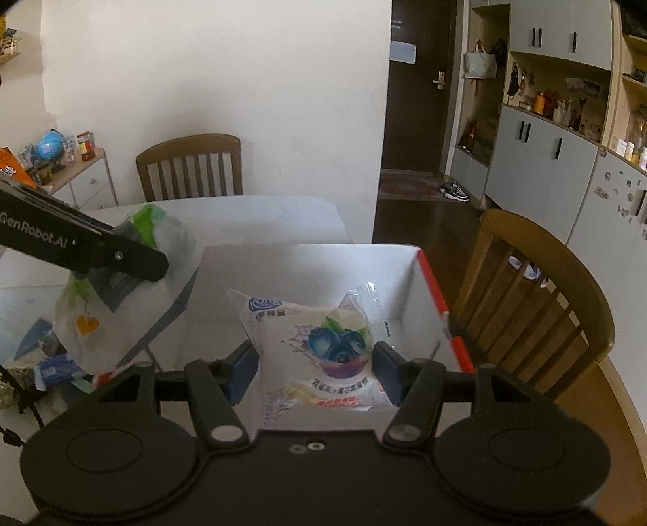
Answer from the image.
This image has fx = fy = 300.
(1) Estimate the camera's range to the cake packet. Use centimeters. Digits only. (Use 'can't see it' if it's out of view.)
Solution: 13.3
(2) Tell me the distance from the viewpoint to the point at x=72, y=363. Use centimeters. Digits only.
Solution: 25.0
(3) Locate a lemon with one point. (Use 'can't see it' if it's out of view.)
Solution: can't see it
